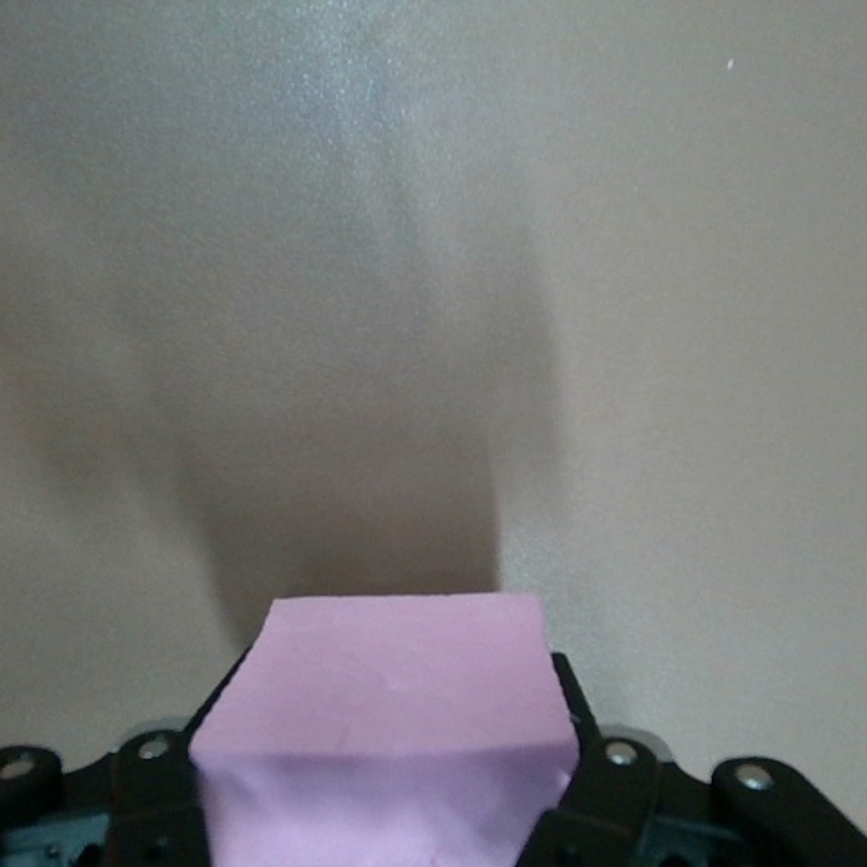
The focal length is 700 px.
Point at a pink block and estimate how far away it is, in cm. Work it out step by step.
Position in the image: (385, 730)
Endpoints: (197, 730), (573, 730)
Apparent span = 573 - 197 = 376 px
True span ≈ 6.4 cm
Distance from the camera = focal length · true span / apparent span = 700 · 6.4 / 376 = 11.9 cm
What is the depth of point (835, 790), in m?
0.22
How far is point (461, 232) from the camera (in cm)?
17.6
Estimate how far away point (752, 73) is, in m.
0.17
